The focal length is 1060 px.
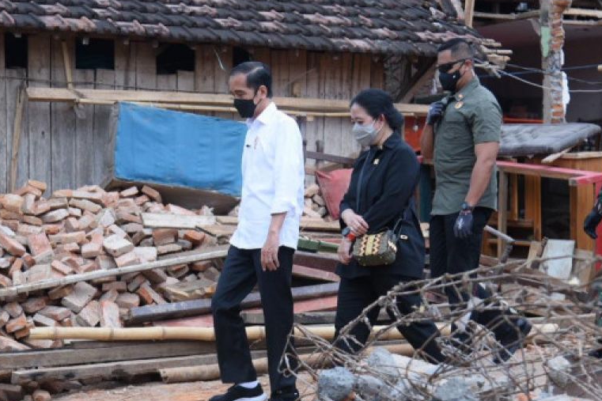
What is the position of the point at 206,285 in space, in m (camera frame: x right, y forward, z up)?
(-0.80, 9.01, -0.73)

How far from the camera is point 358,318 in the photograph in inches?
172

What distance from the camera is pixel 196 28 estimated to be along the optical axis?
11554 mm

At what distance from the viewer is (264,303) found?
6.10 metres

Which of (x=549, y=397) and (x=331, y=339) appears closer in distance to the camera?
(x=549, y=397)

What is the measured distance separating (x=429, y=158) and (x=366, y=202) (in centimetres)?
99

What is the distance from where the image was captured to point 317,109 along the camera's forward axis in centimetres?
1267

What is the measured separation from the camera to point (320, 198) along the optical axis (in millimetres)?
12192

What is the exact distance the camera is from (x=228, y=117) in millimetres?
12372

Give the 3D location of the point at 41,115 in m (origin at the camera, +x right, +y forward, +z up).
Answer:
(-2.83, 11.55, 0.93)

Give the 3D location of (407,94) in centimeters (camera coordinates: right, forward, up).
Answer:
(134, 1352, 134)

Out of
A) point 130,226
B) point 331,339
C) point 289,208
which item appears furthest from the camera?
point 130,226

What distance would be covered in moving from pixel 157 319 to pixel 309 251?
1.83 m

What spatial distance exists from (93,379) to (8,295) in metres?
0.99

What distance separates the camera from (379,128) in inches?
236

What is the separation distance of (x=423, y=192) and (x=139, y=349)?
528 centimetres

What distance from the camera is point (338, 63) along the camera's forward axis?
42.6 feet

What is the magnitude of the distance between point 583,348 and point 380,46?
847cm

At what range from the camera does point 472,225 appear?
6.37 metres

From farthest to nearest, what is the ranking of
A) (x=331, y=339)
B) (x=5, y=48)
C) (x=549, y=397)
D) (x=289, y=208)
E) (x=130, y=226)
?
(x=5, y=48)
(x=130, y=226)
(x=331, y=339)
(x=289, y=208)
(x=549, y=397)

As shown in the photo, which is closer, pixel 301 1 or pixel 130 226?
pixel 130 226

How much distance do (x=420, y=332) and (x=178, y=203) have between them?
18.7ft

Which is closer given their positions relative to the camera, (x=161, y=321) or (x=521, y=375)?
(x=521, y=375)
